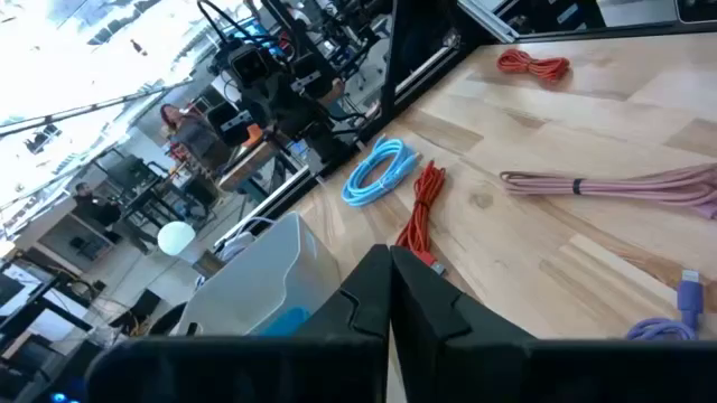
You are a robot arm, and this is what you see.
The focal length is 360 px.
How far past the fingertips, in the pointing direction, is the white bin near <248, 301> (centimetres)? 32.7 cm
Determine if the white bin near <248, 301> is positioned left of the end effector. yes
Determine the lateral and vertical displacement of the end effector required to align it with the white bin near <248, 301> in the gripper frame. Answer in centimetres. left 16.8 cm / down 24.1 cm
